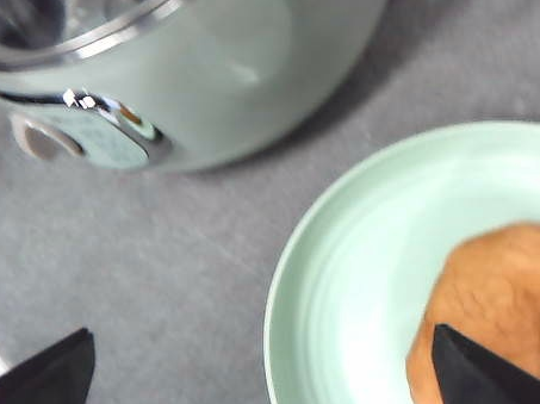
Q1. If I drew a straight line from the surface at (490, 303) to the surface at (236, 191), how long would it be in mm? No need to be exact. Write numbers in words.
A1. One hundred seventy-two millimetres

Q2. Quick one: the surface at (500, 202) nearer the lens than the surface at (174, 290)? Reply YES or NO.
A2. YES

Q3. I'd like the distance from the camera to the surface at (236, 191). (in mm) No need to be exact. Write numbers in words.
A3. Three hundred thirty-two millimetres

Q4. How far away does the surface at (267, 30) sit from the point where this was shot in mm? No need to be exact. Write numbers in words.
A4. Two hundred forty millimetres

